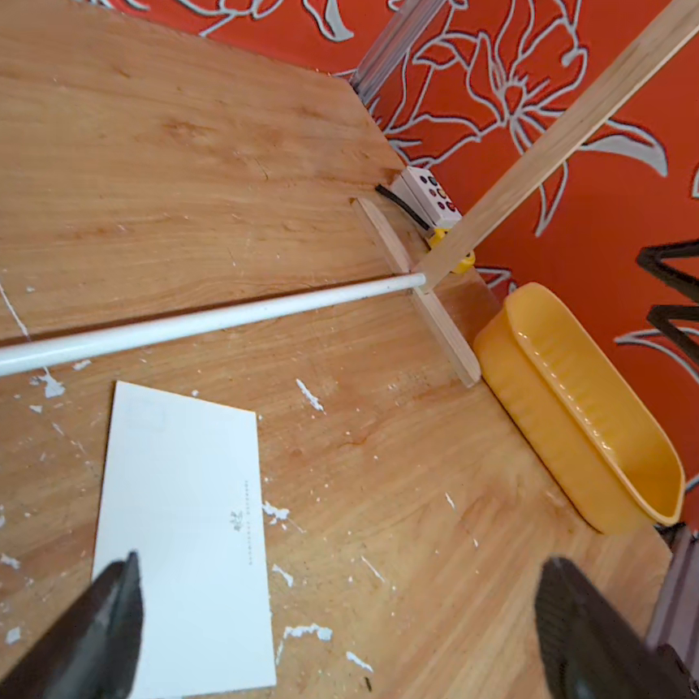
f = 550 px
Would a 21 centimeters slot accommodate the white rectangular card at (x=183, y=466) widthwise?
yes
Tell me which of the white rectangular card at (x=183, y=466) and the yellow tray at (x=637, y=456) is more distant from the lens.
The yellow tray, by depth.
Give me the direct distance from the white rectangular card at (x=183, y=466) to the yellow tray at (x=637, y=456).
Around 52.1 centimeters, point to point.
